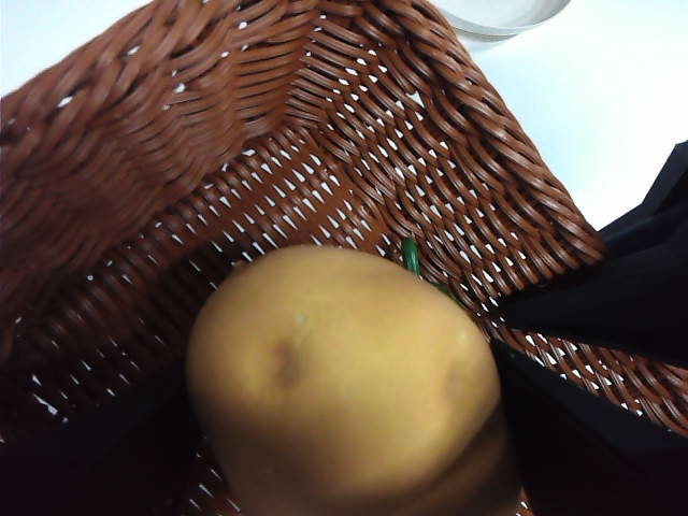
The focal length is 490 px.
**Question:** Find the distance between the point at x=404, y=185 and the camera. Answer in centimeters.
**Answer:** ~22.1 centimetres

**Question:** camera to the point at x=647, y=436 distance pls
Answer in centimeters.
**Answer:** ~8.2 centimetres

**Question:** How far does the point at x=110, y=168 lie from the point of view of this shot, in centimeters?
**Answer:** ~16.4 centimetres

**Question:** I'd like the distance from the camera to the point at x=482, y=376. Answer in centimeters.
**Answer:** ~10.0 centimetres

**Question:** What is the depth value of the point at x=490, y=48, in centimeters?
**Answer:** ~36.4 centimetres

